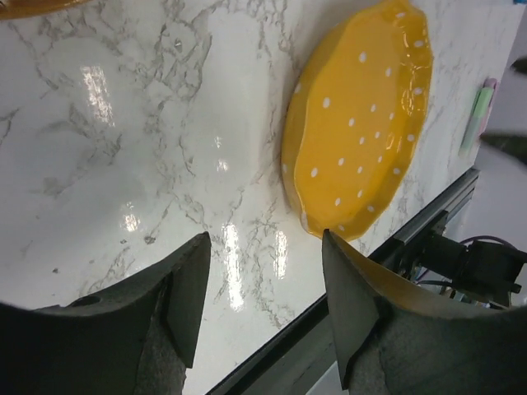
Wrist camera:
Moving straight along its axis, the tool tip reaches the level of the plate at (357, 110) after 0.13 m.
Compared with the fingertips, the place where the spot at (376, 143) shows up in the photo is higher.
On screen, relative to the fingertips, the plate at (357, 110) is higher.
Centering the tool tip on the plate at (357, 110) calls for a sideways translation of 0.07 m to the right.
